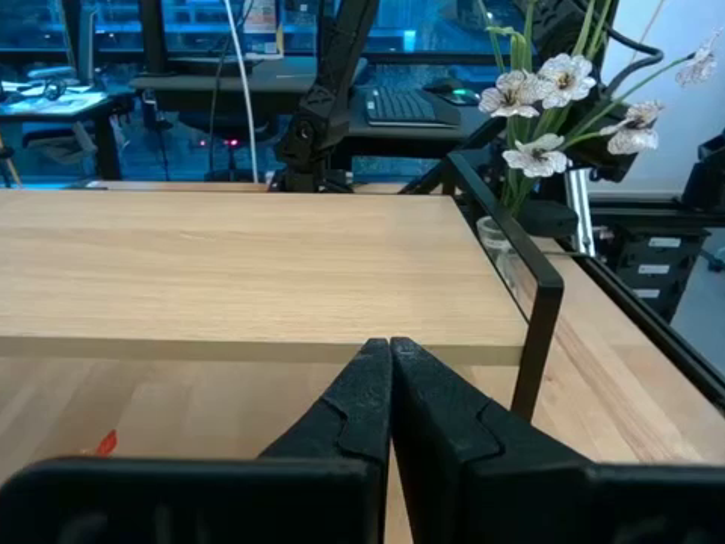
Operator: checking depth order, point (394, 157) or point (580, 395) nearer the camera?
Robot: Point (580, 395)
Operator: From where the camera is, is point (449, 360) the more distant one compared to point (219, 124)?
Robot: Nope
Operator: Please tell me the depth of point (284, 79) as seen from the camera. A rough figure will do. Don't use digits.
Robot: One hundred six centimetres
Operator: Give me the range from the camera to point (697, 191). A rough figure will do. Don't use digits.
Robot: Seventy-seven centimetres
